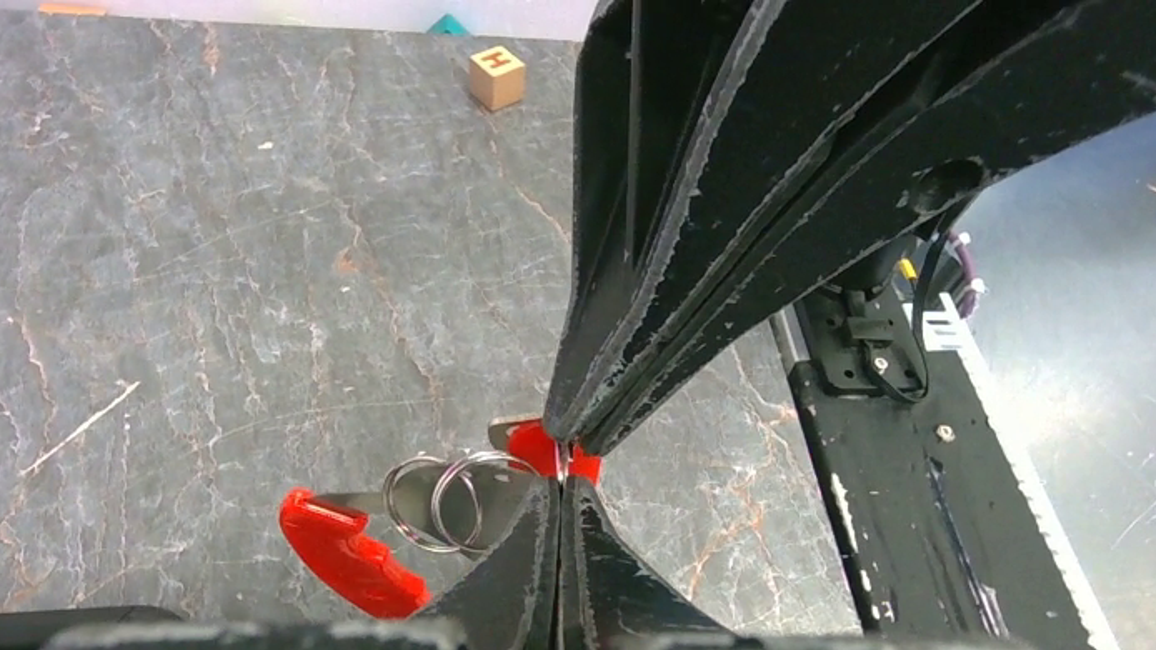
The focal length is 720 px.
**Question:** Given a maximum jaw aperture of 2.8 centimeters, is the wooden cube @ x=498, y=70 too wide to be grasped between the jaws?
**Answer:** yes

**Question:** In the picture, does the path from the red-headed key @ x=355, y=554 to the wooden cube @ x=498, y=70 go down or up?
**Answer:** up

**Question:** Which horizontal direction should the red-headed key be moved so that it is in the centre of the image, not off to one side?
**Answer:** right

**Question:** If someone dragged the wooden cube @ x=498, y=70 to the red-headed key, would that drag bring the object closer to the camera or farther from it?
**Answer:** closer

